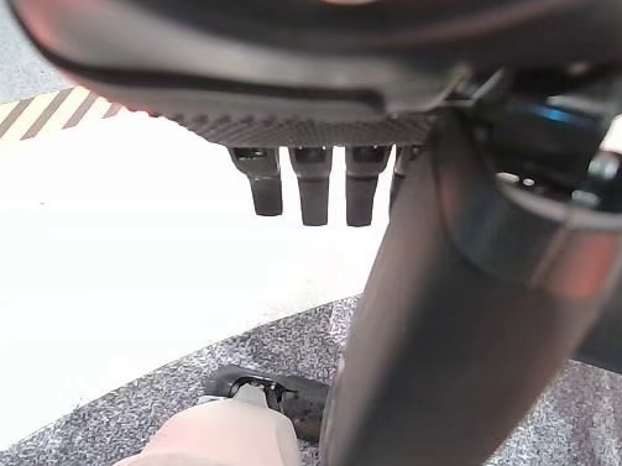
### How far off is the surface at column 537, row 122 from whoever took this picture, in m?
about 0.052 m

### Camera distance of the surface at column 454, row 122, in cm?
about 5.8 cm

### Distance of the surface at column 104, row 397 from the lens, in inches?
about 19.3 in

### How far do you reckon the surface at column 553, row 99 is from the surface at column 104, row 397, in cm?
about 57.2 cm

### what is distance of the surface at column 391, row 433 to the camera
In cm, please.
about 6.6 cm

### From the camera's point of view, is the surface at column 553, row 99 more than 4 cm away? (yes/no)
yes

